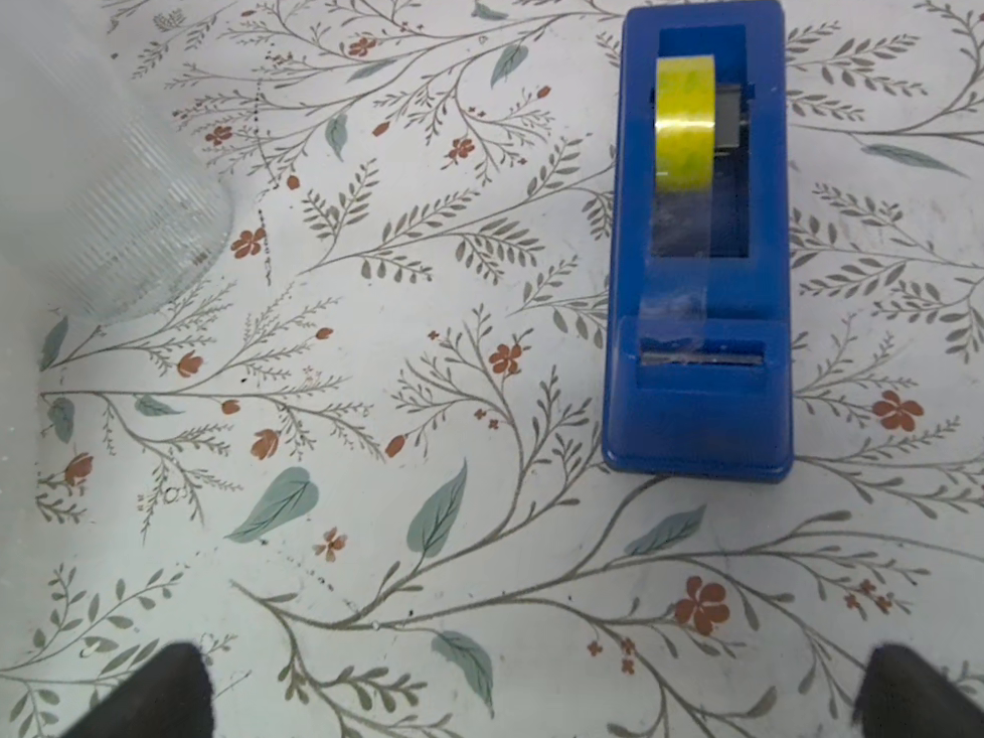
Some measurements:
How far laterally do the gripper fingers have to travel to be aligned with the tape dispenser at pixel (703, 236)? 4.8cm to the right
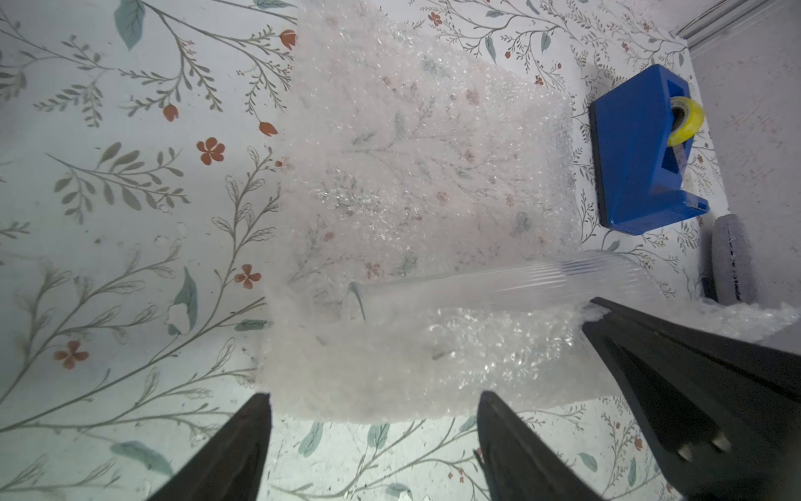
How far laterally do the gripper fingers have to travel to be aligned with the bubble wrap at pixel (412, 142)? 2.4cm to the right
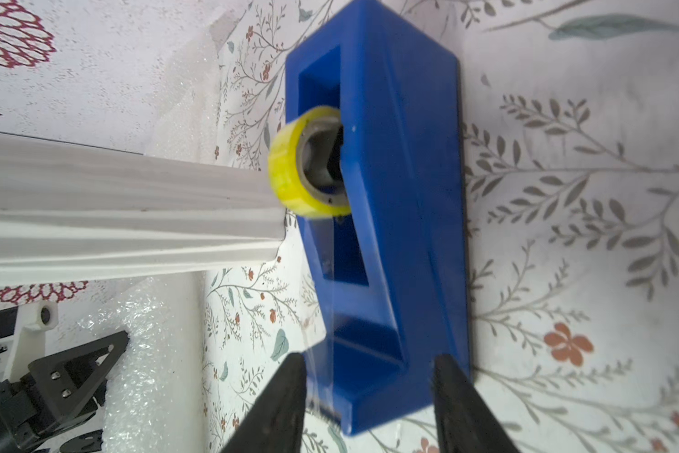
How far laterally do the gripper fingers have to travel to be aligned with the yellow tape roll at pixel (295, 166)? 2.8cm to the left
